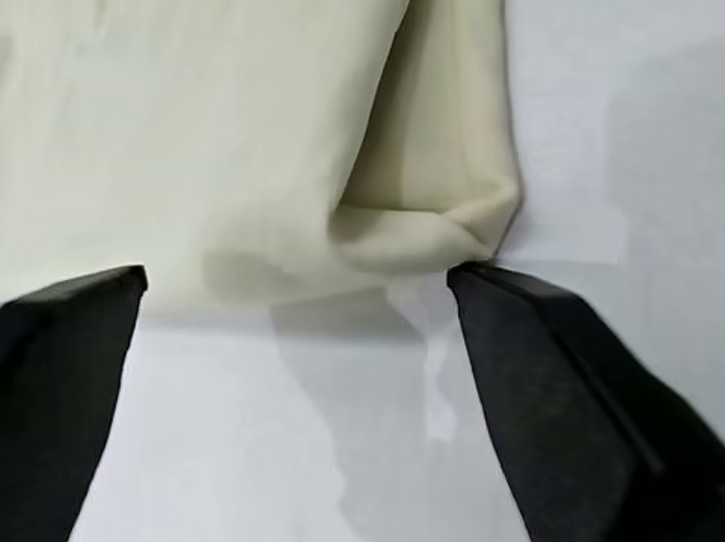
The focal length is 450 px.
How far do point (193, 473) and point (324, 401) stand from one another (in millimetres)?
53

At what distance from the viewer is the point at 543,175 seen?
0.10 metres

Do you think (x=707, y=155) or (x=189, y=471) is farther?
(x=189, y=471)

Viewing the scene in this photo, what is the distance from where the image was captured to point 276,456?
12.4 cm

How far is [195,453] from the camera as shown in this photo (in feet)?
0.45

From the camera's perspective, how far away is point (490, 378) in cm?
8.1

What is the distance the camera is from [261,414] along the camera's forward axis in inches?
5.09

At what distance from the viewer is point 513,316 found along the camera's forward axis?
73mm

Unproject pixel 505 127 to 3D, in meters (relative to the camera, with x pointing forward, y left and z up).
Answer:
(0.103, -0.031, 0.032)

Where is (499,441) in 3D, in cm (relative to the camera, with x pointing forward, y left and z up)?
(7.9, -2.3, -2.9)

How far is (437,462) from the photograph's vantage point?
0.10 meters

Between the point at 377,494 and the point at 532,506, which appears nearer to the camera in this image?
the point at 532,506

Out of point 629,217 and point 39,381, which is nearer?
point 39,381

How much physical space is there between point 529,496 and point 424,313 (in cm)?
4.6

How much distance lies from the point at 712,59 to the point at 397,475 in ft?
0.35

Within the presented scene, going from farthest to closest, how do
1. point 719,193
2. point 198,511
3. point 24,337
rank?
point 198,511, point 719,193, point 24,337

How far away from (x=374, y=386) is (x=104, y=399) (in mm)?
60

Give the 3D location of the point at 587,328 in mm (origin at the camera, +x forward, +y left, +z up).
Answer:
(64, -30, -8)

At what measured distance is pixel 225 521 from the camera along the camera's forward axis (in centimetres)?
12.8

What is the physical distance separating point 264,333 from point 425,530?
65mm

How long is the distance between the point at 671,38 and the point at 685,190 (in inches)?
1.24

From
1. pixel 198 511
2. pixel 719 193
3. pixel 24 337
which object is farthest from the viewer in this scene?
pixel 198 511

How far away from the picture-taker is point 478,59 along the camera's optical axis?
107 mm
